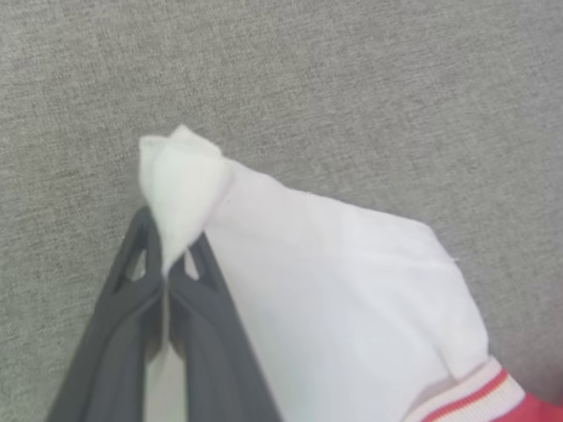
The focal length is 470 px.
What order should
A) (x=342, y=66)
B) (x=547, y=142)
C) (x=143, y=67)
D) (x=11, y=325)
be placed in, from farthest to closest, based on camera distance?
1. (x=547, y=142)
2. (x=342, y=66)
3. (x=143, y=67)
4. (x=11, y=325)

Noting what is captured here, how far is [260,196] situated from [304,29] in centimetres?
7.2

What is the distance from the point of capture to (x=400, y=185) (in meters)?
0.186

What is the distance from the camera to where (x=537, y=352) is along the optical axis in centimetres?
19.8

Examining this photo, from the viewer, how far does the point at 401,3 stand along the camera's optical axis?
0.199 meters

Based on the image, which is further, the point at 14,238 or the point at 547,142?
the point at 547,142

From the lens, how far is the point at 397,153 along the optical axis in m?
0.187

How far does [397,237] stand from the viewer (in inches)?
6.80

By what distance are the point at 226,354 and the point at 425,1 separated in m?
0.184

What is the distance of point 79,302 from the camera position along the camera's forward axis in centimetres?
14.5

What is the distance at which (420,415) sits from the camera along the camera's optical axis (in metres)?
0.166

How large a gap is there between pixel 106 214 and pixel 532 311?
162 mm

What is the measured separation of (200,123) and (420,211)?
88 millimetres

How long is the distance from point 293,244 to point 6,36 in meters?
0.125

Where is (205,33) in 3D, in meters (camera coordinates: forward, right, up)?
(0.171, -0.028, 0.067)

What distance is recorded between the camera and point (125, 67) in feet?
0.522

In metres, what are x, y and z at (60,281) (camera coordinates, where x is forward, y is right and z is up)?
(0.143, -0.071, -0.023)

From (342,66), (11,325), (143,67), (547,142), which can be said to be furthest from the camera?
(547,142)

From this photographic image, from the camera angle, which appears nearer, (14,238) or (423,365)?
(14,238)

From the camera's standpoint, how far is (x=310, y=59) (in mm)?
182

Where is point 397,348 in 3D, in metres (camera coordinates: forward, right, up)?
(0.167, 0.037, -0.045)

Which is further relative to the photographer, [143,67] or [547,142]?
[547,142]

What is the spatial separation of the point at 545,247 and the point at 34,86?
202 millimetres
